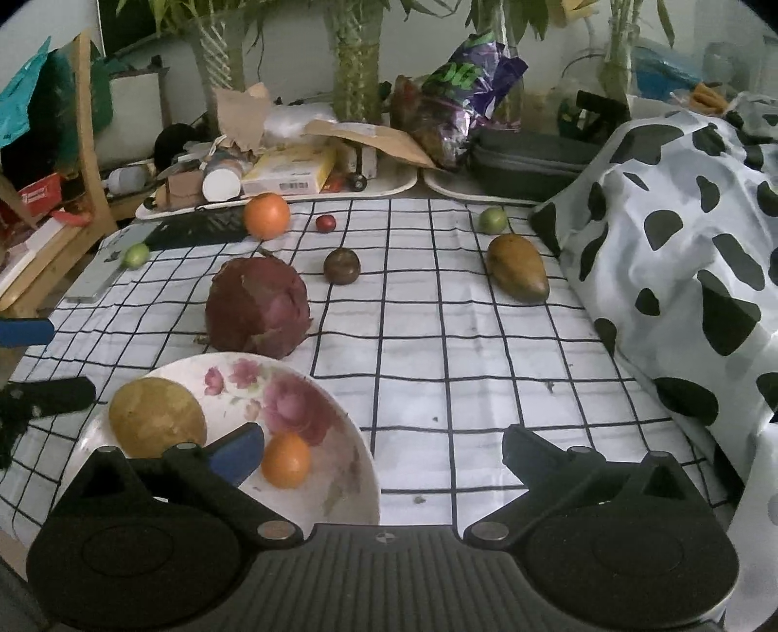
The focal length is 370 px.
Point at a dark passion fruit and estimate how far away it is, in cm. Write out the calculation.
Location: (341, 265)
Edge pixels: (323, 266), (361, 266)
Size in the image = 361 - 323 = 38 px
True size ≈ 3.2 cm
Distance from the camera = focal length · true size / size in the image = 370 · 3.2 / 38 = 31.2 cm
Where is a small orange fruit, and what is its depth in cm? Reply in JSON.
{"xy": [286, 460], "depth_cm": 17.3}
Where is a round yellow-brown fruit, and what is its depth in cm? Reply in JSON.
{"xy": [155, 415], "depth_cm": 16.3}
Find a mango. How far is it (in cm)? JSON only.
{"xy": [518, 274], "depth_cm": 28.2}
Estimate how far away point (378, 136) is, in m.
0.41
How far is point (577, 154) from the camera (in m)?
0.36
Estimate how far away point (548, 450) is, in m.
0.10
